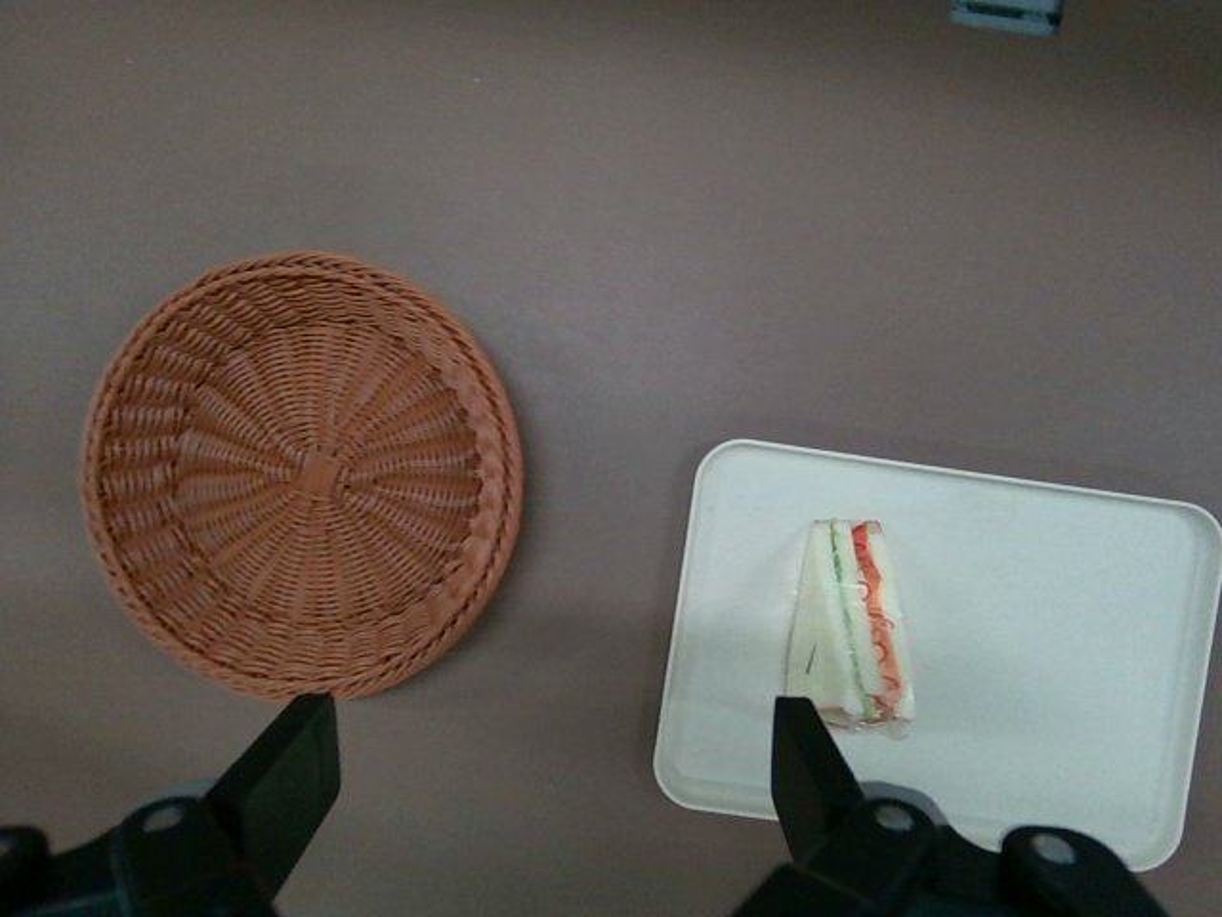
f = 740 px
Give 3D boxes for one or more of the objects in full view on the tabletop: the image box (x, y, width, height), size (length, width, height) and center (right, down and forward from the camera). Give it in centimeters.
1. brown wicker basket: [82, 252, 441, 447], [28.3, 28.1, 5.7], [-20.3, 1.3, 50.6] cm

